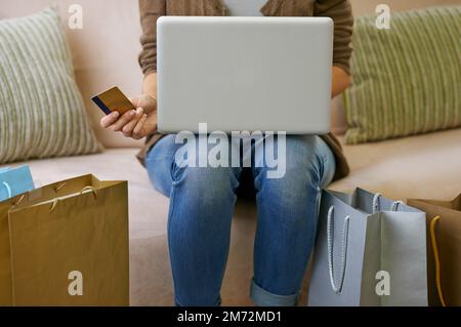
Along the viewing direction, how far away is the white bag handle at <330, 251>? The depth at the white bag handle at <330, 251> is 2.03 m.
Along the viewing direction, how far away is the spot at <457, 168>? The depth at the spot at <457, 168> is 2.34 m.
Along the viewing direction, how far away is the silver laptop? The depth at the silver laptop is 1.87 m.
